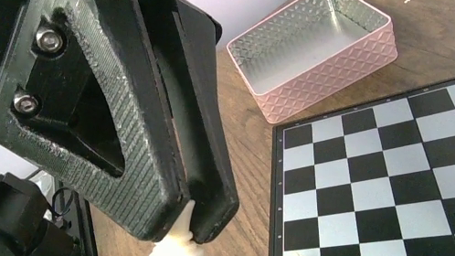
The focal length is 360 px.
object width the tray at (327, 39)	20 centimetres
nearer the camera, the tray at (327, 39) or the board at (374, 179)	the board
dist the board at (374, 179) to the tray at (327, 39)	28 centimetres
